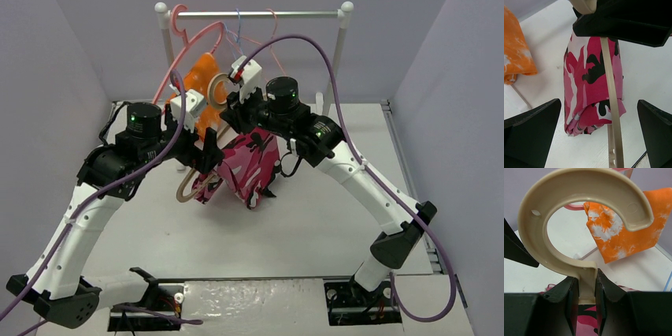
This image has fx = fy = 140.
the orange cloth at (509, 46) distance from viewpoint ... 34.3 centimeters
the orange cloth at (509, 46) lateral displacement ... left: 23.5 centimeters
